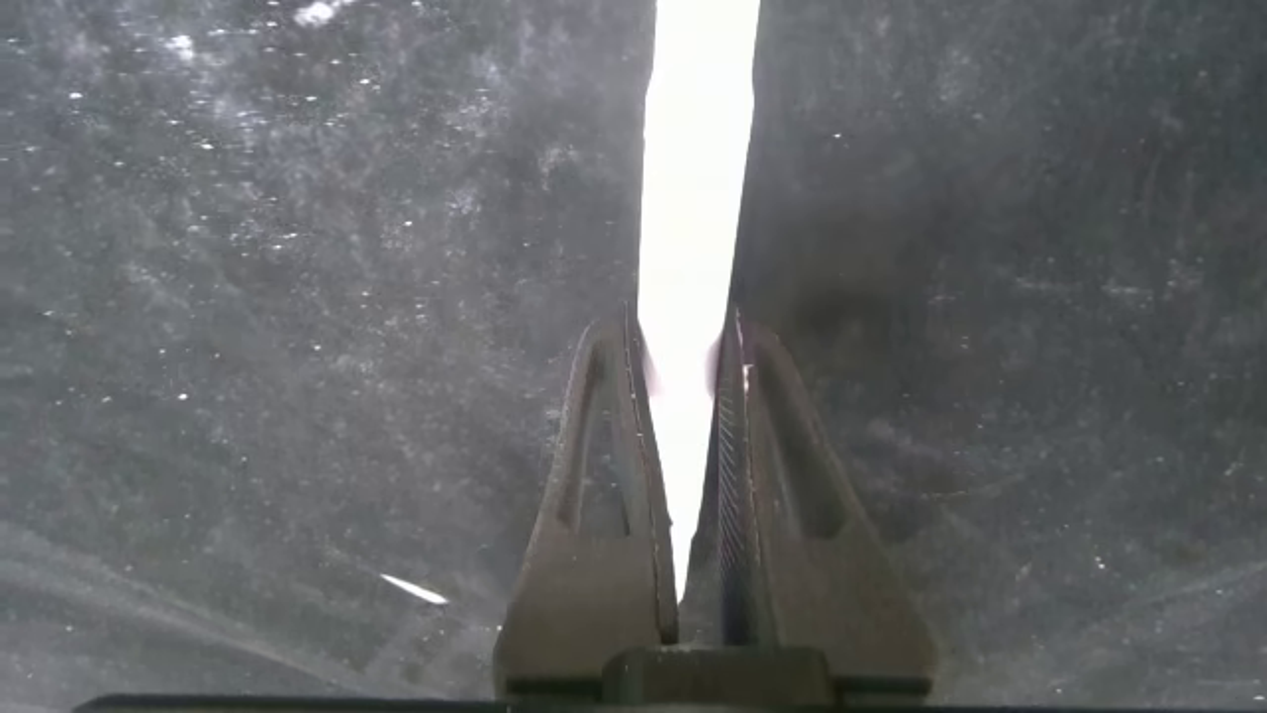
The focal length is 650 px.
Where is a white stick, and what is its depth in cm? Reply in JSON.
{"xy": [697, 161], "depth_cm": 10.7}
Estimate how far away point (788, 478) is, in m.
0.091
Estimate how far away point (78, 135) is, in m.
0.111
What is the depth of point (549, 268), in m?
0.121
